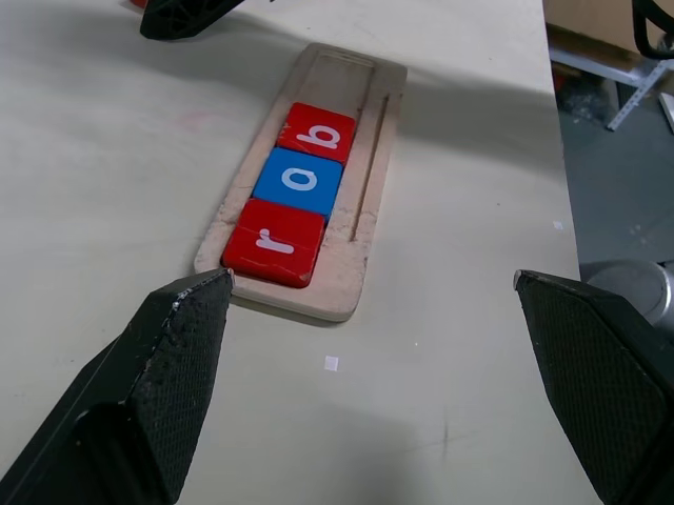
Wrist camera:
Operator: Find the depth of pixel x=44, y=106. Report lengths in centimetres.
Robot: about 18.9cm
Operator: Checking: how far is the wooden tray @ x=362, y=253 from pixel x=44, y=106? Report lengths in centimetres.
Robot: about 16.0cm
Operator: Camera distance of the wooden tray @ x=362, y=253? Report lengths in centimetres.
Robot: about 16.8cm
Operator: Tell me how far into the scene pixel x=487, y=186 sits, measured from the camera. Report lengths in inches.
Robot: about 8.3in
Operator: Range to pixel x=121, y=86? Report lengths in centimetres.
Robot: about 20.6cm
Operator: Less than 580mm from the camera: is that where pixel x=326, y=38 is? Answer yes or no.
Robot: yes
